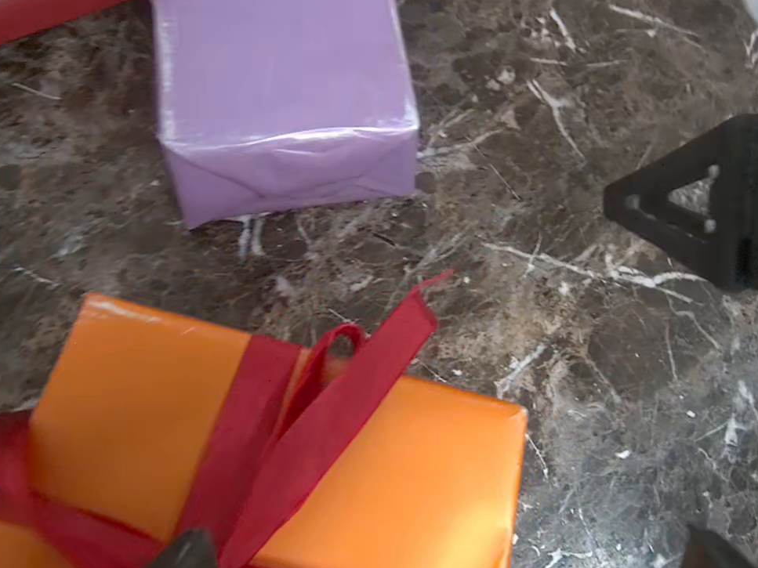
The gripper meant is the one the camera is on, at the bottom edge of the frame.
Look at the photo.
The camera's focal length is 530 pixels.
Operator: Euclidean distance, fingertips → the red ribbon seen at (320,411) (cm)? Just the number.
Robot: 10.3
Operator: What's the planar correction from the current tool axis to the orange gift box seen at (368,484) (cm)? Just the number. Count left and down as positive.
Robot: (2.9, 6.7)
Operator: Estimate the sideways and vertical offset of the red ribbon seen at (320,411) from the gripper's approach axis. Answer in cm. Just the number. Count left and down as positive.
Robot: (4.5, 4.1)
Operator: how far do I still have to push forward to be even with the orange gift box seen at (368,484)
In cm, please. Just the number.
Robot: 7.6
